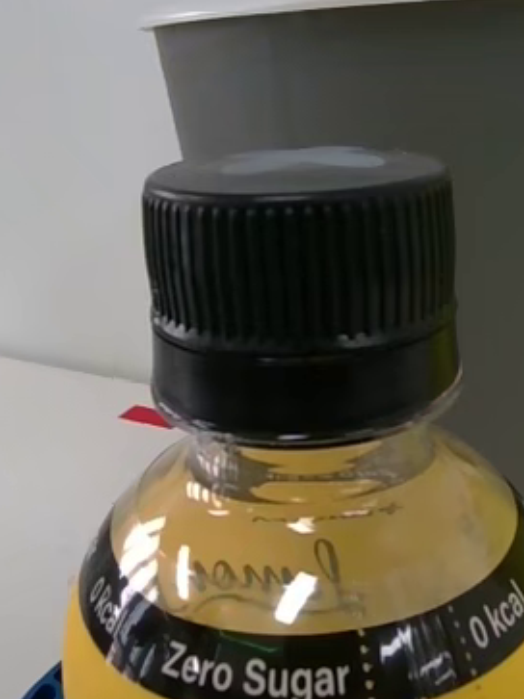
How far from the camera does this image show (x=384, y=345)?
82mm

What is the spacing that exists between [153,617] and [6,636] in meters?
0.26

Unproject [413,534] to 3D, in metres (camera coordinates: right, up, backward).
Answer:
(0.018, -0.022, -0.088)

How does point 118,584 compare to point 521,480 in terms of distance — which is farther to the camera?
point 521,480

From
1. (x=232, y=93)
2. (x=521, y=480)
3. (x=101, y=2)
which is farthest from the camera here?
(x=101, y=2)

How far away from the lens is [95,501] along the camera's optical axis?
1.345 feet

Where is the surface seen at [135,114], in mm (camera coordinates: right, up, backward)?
(-73, 138, -457)

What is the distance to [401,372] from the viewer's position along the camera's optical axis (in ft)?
0.28

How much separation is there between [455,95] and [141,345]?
0.38m

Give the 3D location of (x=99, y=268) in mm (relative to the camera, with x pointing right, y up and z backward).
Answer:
(-109, 54, -525)

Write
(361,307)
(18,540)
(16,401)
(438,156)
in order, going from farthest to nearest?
(16,401)
(18,540)
(438,156)
(361,307)

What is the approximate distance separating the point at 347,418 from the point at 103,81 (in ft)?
1.38

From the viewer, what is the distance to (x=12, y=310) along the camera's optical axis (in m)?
0.59

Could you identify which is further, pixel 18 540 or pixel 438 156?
pixel 18 540

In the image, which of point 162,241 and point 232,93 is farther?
point 232,93

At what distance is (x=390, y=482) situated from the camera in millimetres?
90

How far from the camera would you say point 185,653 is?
84 mm

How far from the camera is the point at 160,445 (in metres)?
0.46

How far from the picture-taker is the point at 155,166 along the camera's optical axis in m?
0.47

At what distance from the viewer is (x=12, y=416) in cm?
51.7

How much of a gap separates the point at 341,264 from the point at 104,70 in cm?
41.7

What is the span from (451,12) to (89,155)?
349 mm

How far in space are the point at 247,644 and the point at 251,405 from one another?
0.03 metres
